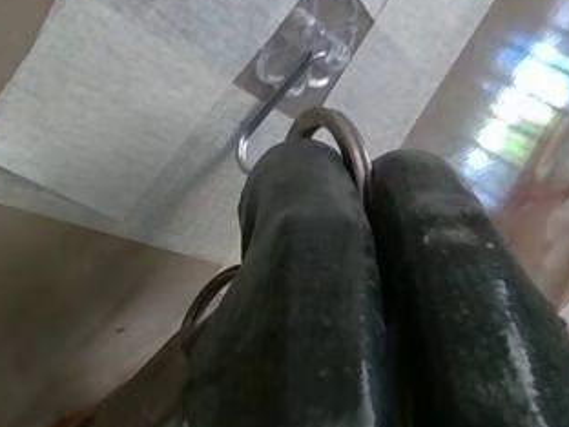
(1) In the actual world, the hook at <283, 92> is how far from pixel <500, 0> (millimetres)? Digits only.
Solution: 61
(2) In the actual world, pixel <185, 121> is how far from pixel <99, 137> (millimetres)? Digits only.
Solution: 15
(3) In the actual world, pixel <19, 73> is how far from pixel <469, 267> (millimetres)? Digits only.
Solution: 63
